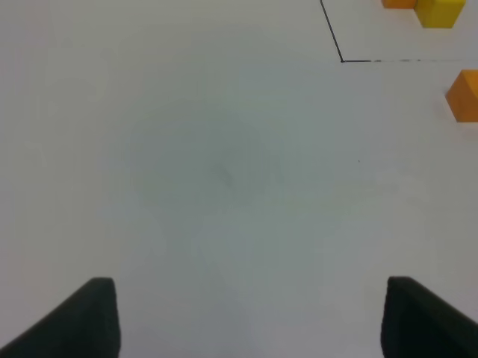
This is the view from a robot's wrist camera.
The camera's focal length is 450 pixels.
[request] does the gripper need to shift right to line up with the orange block at pixel (461, 96)
[reply] yes
[request] Estimate depth: the orange block at pixel (461, 96). Use millimetres. Tell me briefly.
[reply] Looking through the camera, the orange block at pixel (461, 96) is about 470 mm away.
